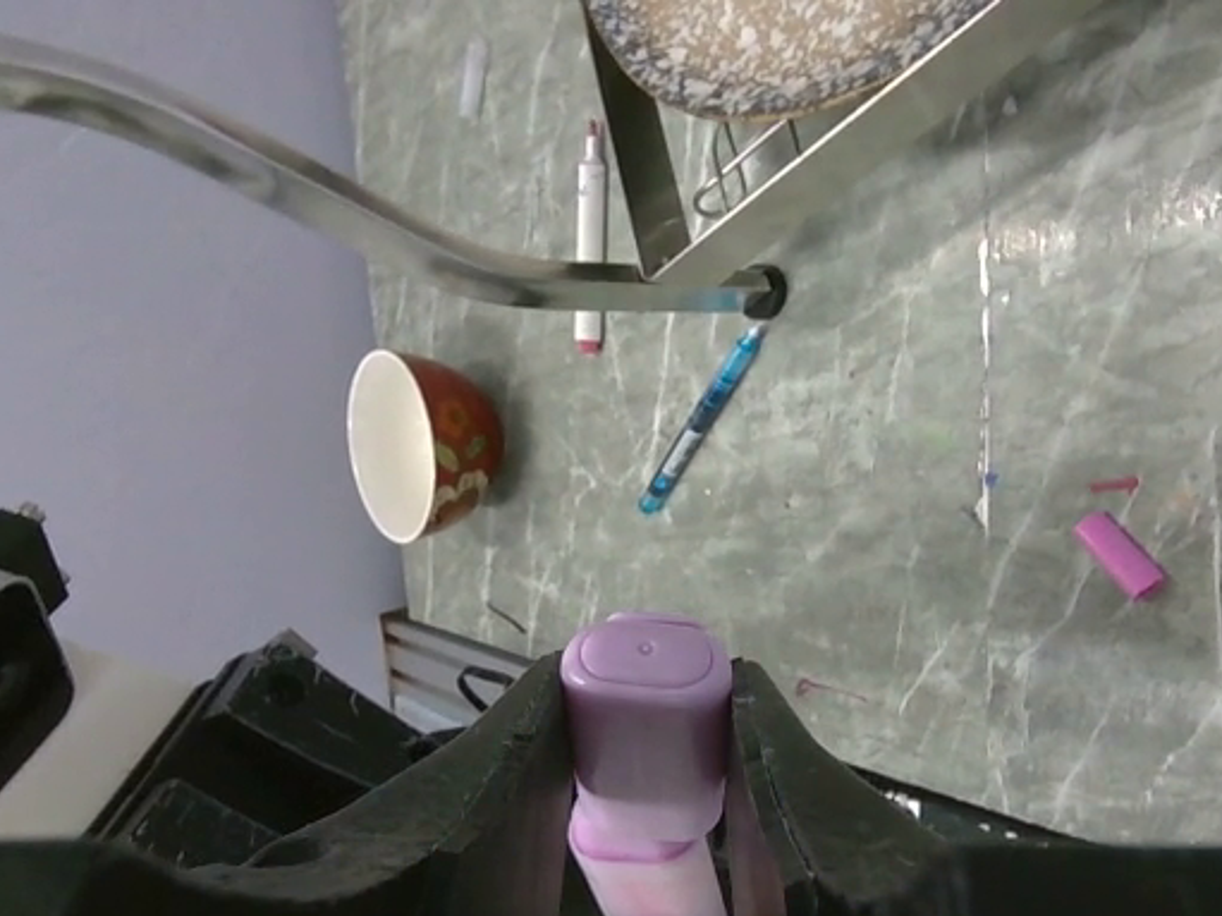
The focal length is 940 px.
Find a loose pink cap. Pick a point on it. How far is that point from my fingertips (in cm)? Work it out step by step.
Where the fingertips would meet: pixel (649, 686), depth ≈ 14.9 cm
Loose pink cap: pixel (1117, 558), depth ≈ 30.2 cm
Forward = object depth - fingertip depth = 30.2 - 14.9 = 15.3 cm
Right of the fingertips ≈ 14.6 cm
Down from the fingertips ≈ -2.2 cm
Straight-line distance = √(forward² + right² + down²) = √(15.3² + 14.6² + (-2.2)²) = 21.3 cm
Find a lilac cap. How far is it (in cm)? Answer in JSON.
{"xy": [646, 699], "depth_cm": 12.6}
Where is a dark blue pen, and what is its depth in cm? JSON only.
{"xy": [701, 424], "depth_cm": 44.0}
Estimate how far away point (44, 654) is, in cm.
17.3
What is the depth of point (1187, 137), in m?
0.27
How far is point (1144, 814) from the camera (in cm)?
31.9
